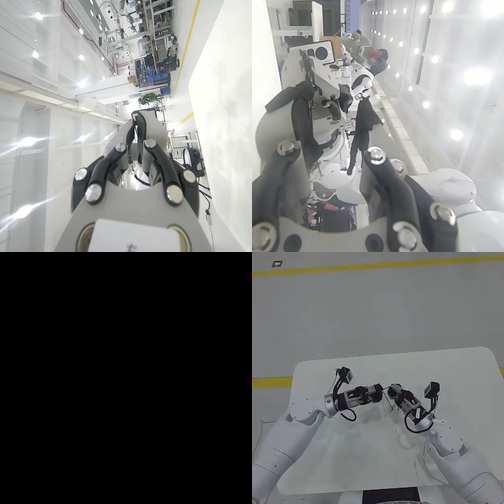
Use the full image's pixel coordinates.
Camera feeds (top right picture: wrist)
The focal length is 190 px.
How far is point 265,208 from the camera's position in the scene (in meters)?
0.06

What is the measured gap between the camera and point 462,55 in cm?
496.3

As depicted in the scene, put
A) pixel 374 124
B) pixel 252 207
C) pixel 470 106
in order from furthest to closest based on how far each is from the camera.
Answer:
1. pixel 470 106
2. pixel 374 124
3. pixel 252 207

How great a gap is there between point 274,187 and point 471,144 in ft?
18.08

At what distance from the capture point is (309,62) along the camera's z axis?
14.0 cm

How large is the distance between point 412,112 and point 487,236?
248.86 inches

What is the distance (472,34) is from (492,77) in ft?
3.54

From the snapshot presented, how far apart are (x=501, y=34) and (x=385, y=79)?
12.176ft

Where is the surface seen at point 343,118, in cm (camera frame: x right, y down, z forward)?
(-4.1, -0.9, 21.2)

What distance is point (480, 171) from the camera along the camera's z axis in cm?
501.6

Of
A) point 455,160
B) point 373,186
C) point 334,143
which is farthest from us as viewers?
point 455,160

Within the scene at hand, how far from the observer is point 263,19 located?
48.3 centimetres

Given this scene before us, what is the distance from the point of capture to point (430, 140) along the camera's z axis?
617.9 cm

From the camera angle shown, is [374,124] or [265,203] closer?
[265,203]

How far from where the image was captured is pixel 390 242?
0.211 ft

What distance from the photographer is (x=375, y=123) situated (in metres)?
0.12

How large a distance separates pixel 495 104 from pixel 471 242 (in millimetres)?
4754

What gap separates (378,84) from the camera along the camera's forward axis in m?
7.34

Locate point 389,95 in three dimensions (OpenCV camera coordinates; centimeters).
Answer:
(33.2, -117.2, 721.4)

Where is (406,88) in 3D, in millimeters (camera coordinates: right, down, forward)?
(898, -1343, 6802)

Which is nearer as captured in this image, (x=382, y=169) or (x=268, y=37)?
(x=382, y=169)

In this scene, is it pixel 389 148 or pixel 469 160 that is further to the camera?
pixel 469 160
